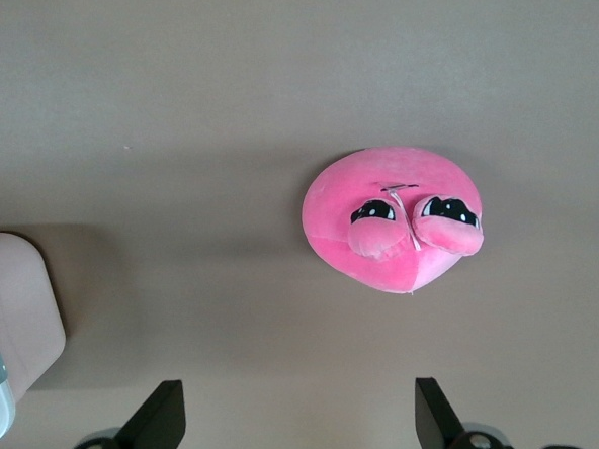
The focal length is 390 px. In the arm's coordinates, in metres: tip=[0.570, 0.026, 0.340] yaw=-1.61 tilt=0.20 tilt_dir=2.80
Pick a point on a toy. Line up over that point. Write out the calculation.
Toy: at (392, 212)
Going straight down, the gripper lands at: (326, 232)
Gap right in the picture ≈ 0.055 m
Gap up in the picture ≈ 0.035 m
Picture right, in the arm's axes = (cos(yaw), sin(yaw)) = (cos(-1.61), sin(-1.61)) = (-0.039, -0.999)
Picture up, in the arm's axes = (-sin(yaw), cos(yaw)) = (0.999, -0.039)
Move = gap right × picture right + gap up × picture up = 0.055 × (-0.039, -0.999) + 0.035 × (0.999, -0.039) = (0.033, -0.056) m
Goal = tip + move = (0.570, 0.026) + (0.033, -0.056) = (0.603, -0.030) m
Distance to move = √(0.033² + (-0.056)²) = 0.065 m
Lined up to begin with (within 0.02 m)? 0.065 ≥ 0.02, so no
